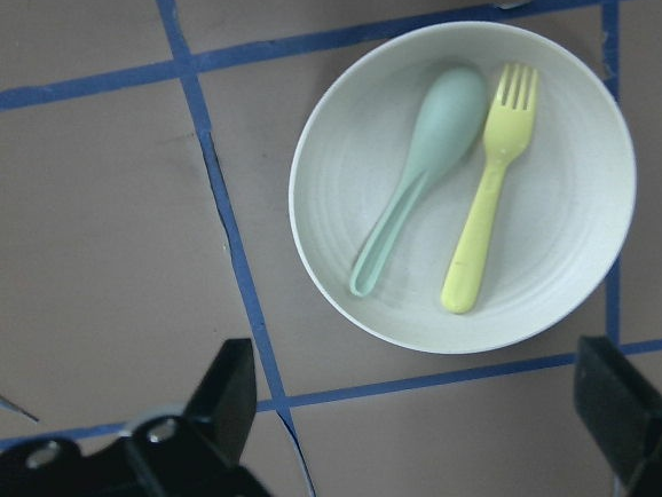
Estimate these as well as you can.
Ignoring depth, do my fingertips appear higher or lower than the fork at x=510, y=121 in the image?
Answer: Lower.
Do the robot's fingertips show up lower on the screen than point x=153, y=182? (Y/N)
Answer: Y.
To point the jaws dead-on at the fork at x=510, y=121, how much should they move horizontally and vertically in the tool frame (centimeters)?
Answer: Right: 6.0 cm, up: 6.3 cm.
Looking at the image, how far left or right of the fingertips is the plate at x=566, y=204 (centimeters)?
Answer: Right: 10.5 cm.
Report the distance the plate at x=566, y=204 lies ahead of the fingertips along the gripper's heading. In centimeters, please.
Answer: 18.9 cm.
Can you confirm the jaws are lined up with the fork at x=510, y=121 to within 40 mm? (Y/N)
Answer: N.
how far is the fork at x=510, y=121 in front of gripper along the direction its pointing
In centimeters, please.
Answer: 15.8 cm.
